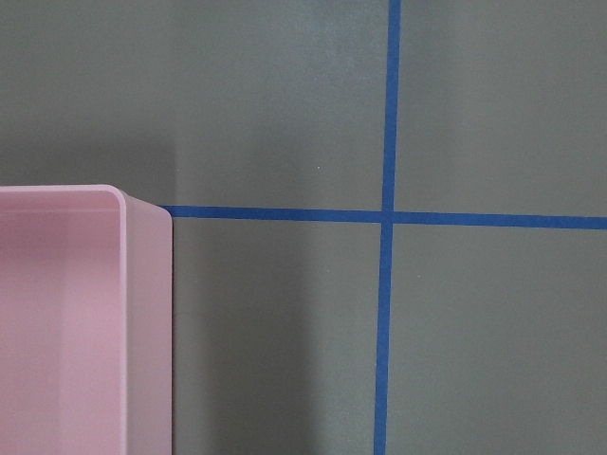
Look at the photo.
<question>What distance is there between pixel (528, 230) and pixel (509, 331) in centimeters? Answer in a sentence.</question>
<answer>The 3D distance between pixel (528, 230) and pixel (509, 331) comes to 8.5 centimetres.</answer>
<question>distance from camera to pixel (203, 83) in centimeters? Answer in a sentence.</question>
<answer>Pixel (203, 83) appears at a camera distance of 39.1 centimetres.</answer>
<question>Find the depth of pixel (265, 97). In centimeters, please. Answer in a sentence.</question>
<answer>Seen from the camera, pixel (265, 97) lies at a depth of 38.6 centimetres.</answer>
